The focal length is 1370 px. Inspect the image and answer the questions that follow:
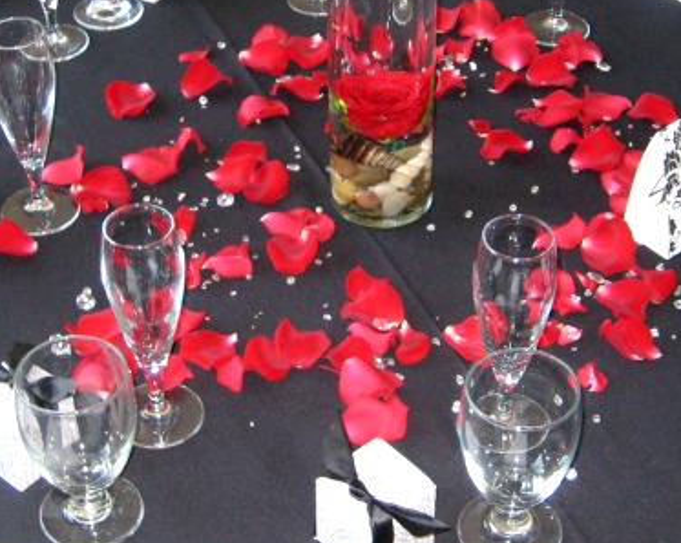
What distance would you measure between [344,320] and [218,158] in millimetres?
316

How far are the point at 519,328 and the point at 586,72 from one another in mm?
561

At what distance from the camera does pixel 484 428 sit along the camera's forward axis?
42.9 inches

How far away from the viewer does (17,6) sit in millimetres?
1835

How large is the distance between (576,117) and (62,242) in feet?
2.04

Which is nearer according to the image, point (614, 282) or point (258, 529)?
point (258, 529)

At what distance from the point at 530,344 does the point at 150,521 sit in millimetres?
380

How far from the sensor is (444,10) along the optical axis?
1.79m

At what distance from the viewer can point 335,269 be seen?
1448 mm

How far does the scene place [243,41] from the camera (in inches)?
70.3

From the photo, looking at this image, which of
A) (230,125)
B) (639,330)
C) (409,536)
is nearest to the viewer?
(409,536)

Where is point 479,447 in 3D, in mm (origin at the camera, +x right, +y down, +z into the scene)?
(111, 140, 1100)

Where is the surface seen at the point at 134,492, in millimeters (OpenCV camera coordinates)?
(-180, 193, 1219)

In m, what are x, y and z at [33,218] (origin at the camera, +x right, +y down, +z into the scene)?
(-0.34, -0.06, 1.52)

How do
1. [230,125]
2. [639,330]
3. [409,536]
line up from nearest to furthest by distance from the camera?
1. [409,536]
2. [639,330]
3. [230,125]

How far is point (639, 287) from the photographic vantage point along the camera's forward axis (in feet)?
4.52

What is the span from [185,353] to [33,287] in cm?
20

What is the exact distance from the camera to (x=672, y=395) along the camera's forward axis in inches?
50.9

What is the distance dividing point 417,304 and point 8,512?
0.45m

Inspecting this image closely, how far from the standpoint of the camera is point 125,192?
1531mm

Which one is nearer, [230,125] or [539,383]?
[539,383]

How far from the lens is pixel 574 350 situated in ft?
4.41

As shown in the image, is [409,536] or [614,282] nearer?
[409,536]
